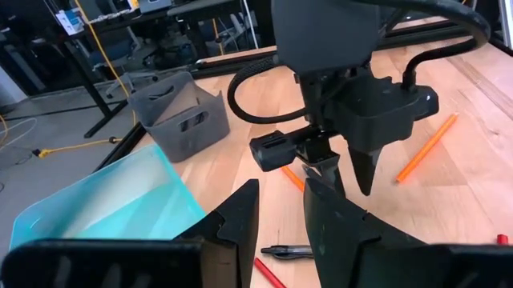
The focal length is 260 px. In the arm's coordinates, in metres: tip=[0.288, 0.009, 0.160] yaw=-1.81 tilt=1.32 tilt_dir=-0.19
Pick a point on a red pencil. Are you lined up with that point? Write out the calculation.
Red pencil: at (264, 270)
Where the gripper would land if lowered vertically: below the picture
Error right in the picture ≈ -0.040 m
Error up in the picture ≈ 0.064 m
Picture right, in the arm's axes = (cos(yaw), sin(yaw)) = (cos(-1.81), sin(-1.81)) = (-0.237, -0.972)
Picture up, in the arm's axes = (-sin(yaw), cos(yaw)) = (0.972, -0.237)
Move = error right × picture right + error up × picture up = -0.040 × (-0.237, -0.972) + 0.064 × (0.972, -0.237) = (0.072, 0.024) m
Target = tip + move = (0.288, 0.009) + (0.072, 0.024) = (0.360, 0.033) m
Length of the move = √(0.072² + 0.024²) = 0.076 m
Lined up (within 0.02 m)? 0.076 ≥ 0.02, so no
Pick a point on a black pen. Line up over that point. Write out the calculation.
Black pen: at (285, 252)
Where the gripper would land if lowered vertically: below the picture
Error right in the picture ≈ -0.017 m
Error up in the picture ≈ 0.080 m
Picture right, in the arm's axes = (cos(yaw), sin(yaw)) = (cos(-1.81), sin(-1.81)) = (-0.237, -0.972)
Picture up, in the arm's axes = (-sin(yaw), cos(yaw)) = (0.972, -0.237)
Move = error right × picture right + error up × picture up = -0.017 × (-0.237, -0.972) + 0.080 × (0.972, -0.237) = (0.082, -0.002) m
Target = tip + move = (0.288, 0.009) + (0.082, -0.002) = (0.370, 0.007) m
Length of the move = √(0.082² + (-0.002)²) = 0.082 m
Lined up already (within 0.02 m)? 0.082 ≥ 0.02, so no
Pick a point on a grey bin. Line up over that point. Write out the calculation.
Grey bin: at (193, 132)
Where the gripper would land if lowered vertically: below the picture
Error right in the picture ≈ -0.148 m
Error up in the picture ≈ 0.293 m
Picture right, in the arm's axes = (cos(yaw), sin(yaw)) = (cos(-1.81), sin(-1.81)) = (-0.237, -0.972)
Picture up, in the arm's axes = (-sin(yaw), cos(yaw)) = (0.972, -0.237)
Move = error right × picture right + error up × picture up = -0.148 × (-0.237, -0.972) + 0.293 × (0.972, -0.237) = (0.320, 0.074) m
Target = tip + move = (0.288, 0.009) + (0.320, 0.074) = (0.608, 0.083) m
Length of the move = √(0.320² + 0.074²) = 0.328 m
Lined up already (within 0.02 m)? 0.328 ≥ 0.02, so no
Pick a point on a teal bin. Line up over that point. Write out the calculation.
Teal bin: at (132, 202)
Where the gripper would land if lowered vertically: below the picture
Error right in the picture ≈ -0.244 m
Error up in the picture ≈ 0.198 m
Picture right, in the arm's axes = (cos(yaw), sin(yaw)) = (cos(-1.81), sin(-1.81)) = (-0.237, -0.972)
Picture up, in the arm's axes = (-sin(yaw), cos(yaw)) = (0.972, -0.237)
Move = error right × picture right + error up × picture up = -0.244 × (-0.237, -0.972) + 0.198 × (0.972, -0.237) = (0.250, 0.190) m
Target = tip + move = (0.288, 0.009) + (0.250, 0.190) = (0.538, 0.199) m
Length of the move = √(0.250² + 0.190²) = 0.314 m
Lined up already (within 0.02 m)? 0.314 ≥ 0.02, so no
